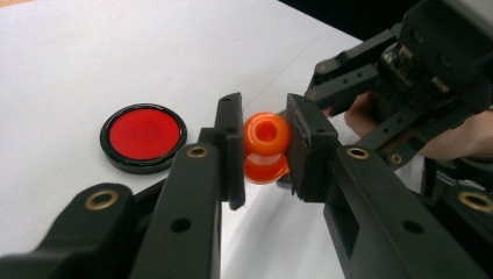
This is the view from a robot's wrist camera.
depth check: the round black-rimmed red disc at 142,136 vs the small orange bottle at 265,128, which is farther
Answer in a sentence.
Looking at the round black-rimmed red disc at 142,136 and the small orange bottle at 265,128, the one further back is the round black-rimmed red disc.

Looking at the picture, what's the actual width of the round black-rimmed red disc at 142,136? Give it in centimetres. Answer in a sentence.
The width across the round black-rimmed red disc at 142,136 works out to 6.5 centimetres.

